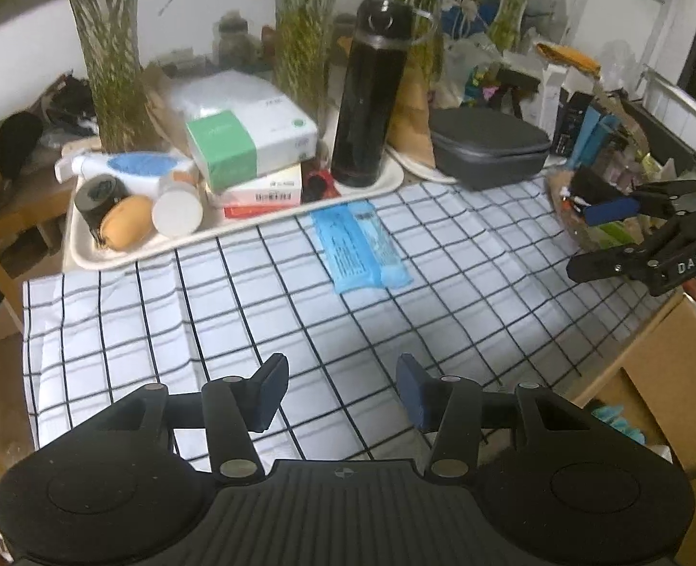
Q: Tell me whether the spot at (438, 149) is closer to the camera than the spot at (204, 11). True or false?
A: True
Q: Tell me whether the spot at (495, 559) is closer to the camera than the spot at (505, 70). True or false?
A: True
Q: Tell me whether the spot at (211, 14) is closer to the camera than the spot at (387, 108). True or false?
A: False
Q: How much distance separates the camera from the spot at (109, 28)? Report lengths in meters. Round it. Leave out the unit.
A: 0.27
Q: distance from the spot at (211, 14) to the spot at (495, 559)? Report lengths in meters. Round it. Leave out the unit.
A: 1.03
